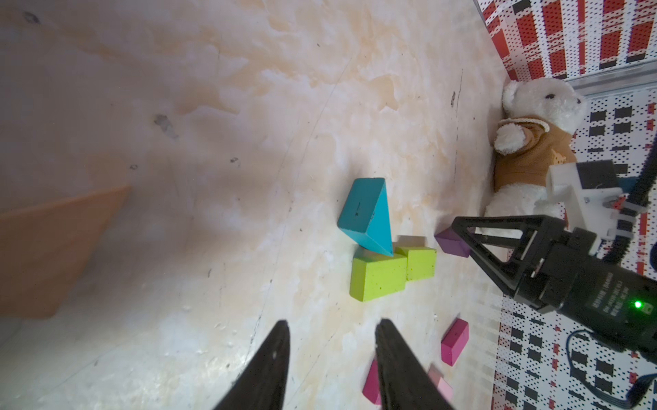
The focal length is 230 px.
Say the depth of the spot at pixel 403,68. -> 22.1 cm, roughly.
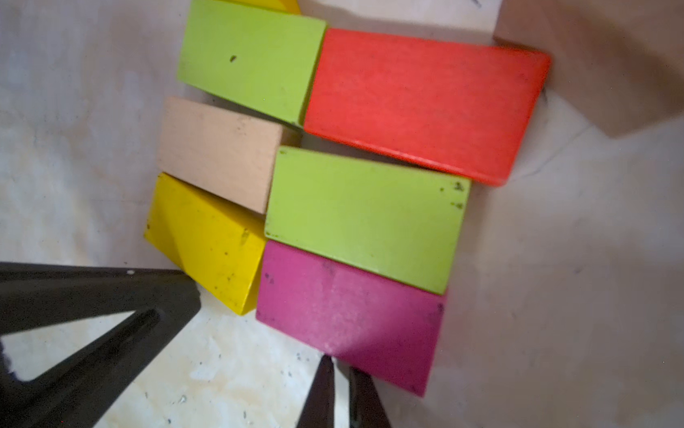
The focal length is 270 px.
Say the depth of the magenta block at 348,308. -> 8.4 cm, roughly.
